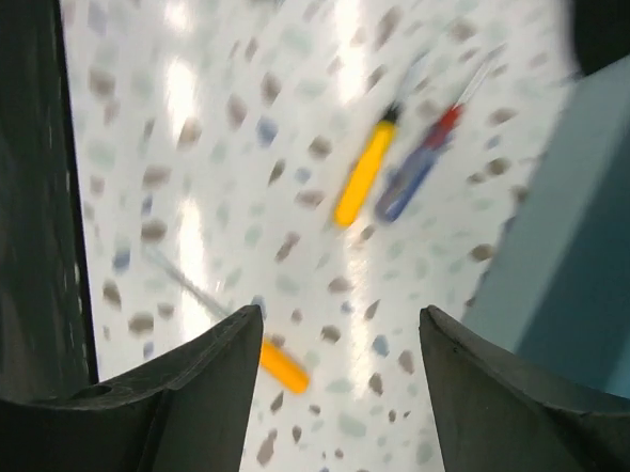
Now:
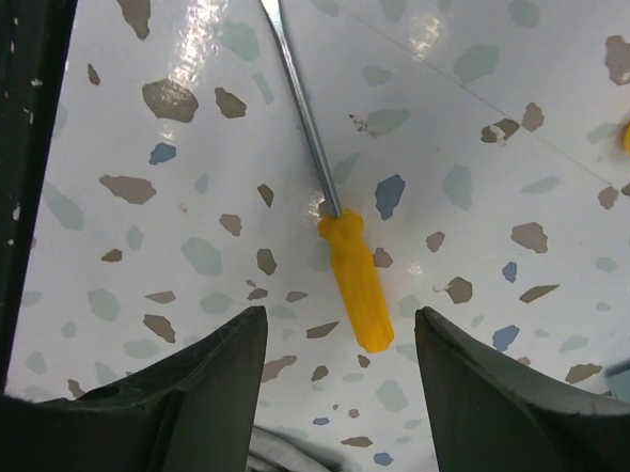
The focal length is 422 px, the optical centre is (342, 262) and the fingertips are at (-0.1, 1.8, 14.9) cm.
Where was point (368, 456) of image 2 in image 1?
out of view
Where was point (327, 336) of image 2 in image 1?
[283, 404]
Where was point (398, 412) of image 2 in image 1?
[366, 435]
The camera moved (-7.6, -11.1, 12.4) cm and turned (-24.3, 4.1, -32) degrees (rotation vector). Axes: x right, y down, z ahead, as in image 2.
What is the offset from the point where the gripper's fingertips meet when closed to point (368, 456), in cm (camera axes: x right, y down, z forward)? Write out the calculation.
In image 1: out of view, so can't triangulate
Depth ≈ 27.3 cm
Right of the camera = (x - centre x) * depth / focal length = (368 - 342) * 27.3 / 422 = 1.7 cm
Down from the camera = (y - centre y) * depth / focal length = (456 - 262) * 27.3 / 422 = 12.6 cm
Offset = (right, down, depth) - fingertips = (1.7, 12.6, 27.3) - (-0.1, 1.8, 14.9) = (1.8, 10.8, 12.4) cm
Would closing now pinch that exact spot? no
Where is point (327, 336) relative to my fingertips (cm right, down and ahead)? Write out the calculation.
In image 1: (283, 404)
Lens distortion: small
Without the rotation = (283, 404) rotated by (24.3, -4.1, 32) degrees = (238, 169)
Shift in y = 169 - 336 = -167 px
Pixels from centre = 169 - 262 = -93 px
Depth = (focal length * move down - pixels from centre * move ahead) / shift = (422 * (-11.1) - (-93) * 12.4) / (-167) = (-4684.2 - (-1153.2)) / (-167) = -3531 / (-167) = 21.1 cm
Right of the camera = (x - centre x) * depth / focal length = (327 - 342) * 21.1 / 422 = -0.8 cm
Down from the camera = (y - centre y) * depth / focal length = (336 - 262) * 21.1 / 422 = 3.7 cm
Offset = (right, down, depth) - fingertips = (-0.8, 3.7, 21.1) - (-0.1, 1.8, 14.9) = (-0.7, 1.9, 6.2) cm
Would closing now pinch that exact spot? no
